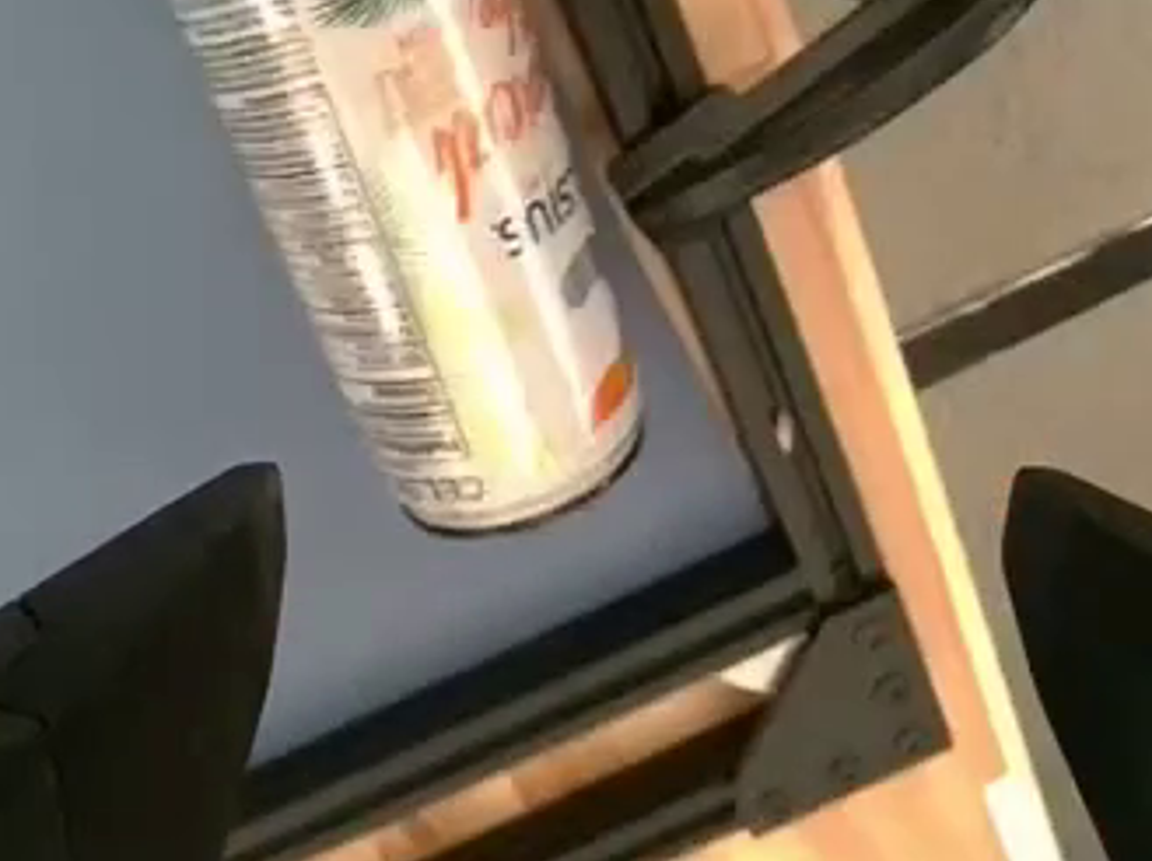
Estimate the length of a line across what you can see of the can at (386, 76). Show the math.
Physical size ≈ 5.0 cm
Edge pixels: (229, 143), (523, 18)
Apparent size = √((523 - 229)² + (143 - 18)²) = 319 px
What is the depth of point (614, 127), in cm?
20.8
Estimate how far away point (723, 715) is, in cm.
28.3
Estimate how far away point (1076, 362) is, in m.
1.173
